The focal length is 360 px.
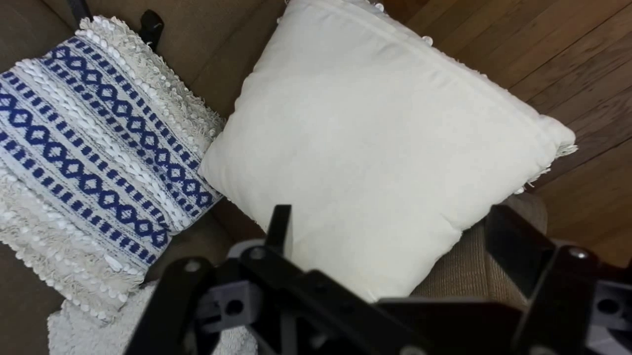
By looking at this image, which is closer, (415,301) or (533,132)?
(415,301)

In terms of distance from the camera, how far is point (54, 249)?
0.645 metres

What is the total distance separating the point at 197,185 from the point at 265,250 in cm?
68.6

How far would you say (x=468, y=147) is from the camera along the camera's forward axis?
492 millimetres

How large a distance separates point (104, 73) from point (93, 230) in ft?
1.057

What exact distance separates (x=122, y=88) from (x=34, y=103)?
154mm

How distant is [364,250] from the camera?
512mm

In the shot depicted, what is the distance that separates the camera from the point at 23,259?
64.8 cm

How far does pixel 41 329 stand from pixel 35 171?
304 millimetres

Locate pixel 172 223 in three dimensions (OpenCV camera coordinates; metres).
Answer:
(-0.299, 0.091, 0.741)

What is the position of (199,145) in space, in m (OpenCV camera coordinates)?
(-0.247, -0.069, 0.751)

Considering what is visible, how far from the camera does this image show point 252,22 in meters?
0.714

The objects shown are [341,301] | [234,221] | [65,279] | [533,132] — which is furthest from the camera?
[234,221]

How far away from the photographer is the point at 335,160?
515mm

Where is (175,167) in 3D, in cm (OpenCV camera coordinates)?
(-29.4, -2.2, 74.3)

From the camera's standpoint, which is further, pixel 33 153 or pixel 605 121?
pixel 605 121

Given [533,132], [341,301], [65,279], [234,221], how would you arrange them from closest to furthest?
[341,301]
[533,132]
[65,279]
[234,221]

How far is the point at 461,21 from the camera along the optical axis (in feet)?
3.215

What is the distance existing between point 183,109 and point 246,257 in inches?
28.18

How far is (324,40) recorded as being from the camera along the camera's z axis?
0.534 metres

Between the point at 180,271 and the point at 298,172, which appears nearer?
the point at 180,271

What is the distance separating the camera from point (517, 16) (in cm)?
93.8

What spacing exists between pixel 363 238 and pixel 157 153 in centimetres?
47.3
